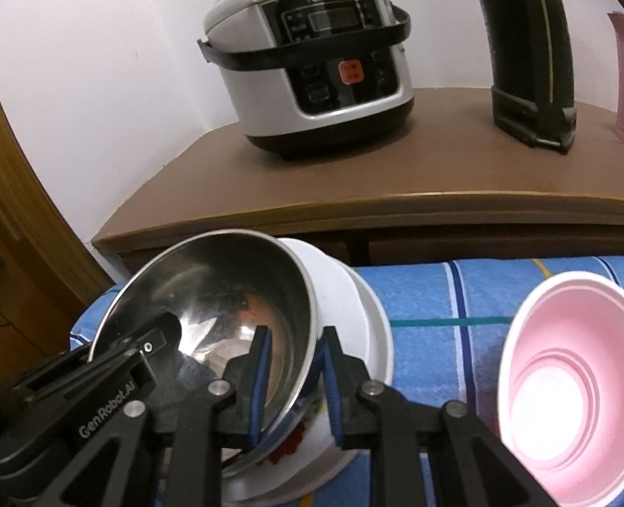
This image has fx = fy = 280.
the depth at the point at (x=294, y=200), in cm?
Around 22.5 cm.
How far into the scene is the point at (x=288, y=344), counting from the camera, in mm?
Around 142 mm.
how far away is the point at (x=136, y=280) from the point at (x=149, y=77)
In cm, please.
Around 50.0 cm.
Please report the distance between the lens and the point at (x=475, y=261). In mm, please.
Around 189 mm.
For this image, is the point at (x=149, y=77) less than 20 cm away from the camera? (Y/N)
N.
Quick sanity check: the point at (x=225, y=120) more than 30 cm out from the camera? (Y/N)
Y.
